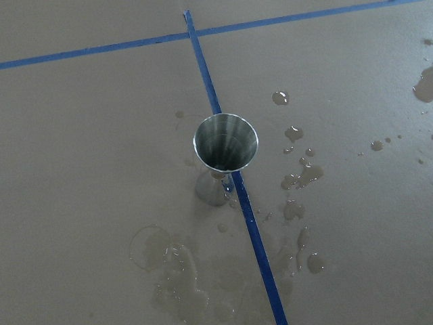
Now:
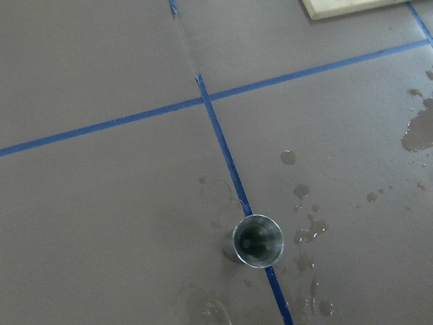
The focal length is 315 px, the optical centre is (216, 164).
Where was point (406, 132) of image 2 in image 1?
[419, 81]
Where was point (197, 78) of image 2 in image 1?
[184, 13]
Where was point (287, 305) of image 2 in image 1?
[267, 257]
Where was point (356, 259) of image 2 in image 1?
[355, 212]
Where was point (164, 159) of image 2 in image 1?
[138, 90]
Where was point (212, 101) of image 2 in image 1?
[199, 37]
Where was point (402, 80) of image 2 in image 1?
[414, 29]
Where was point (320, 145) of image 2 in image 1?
[318, 87]
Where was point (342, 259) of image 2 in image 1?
[338, 211]
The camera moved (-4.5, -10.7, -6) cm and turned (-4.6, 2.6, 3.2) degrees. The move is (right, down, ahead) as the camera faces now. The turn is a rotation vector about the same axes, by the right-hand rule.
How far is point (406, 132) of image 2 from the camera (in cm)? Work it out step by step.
Same point in image 1: (419, 81)
Lens distortion: small
With the camera's turn undone = (419, 81) rotated by (4.6, -2.6, -3.2) degrees = (399, 45)
Shift in y = 45 - 132 = -87 px
Pixels from centre = 45 - 164 = -119 px
Depth = (focal length * move down - pixels from centre * move ahead) / shift = (315 * (-10.7) - (-119) * (-6)) / (-87) = (-3370.5 - 714) / (-87) = -4084.5 / (-87) = 46.9 cm
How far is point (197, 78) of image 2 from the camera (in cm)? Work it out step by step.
Same point in image 1: (184, 13)
Lens distortion: small
With the camera's turn undone = (184, 13) rotated by (4.6, -2.6, -3.2) degrees = (158, -18)
Shift in y = -18 - 78 = -96 px
Pixels from centre = -18 - 164 = -182 px
Depth = (focal length * move down - pixels from centre * move ahead) / shift = (315 * (-10.7) - (-182) * (-6)) / (-96) = (-3370.5 - 1092) / (-96) = -4462.5 / (-96) = 46.5 cm
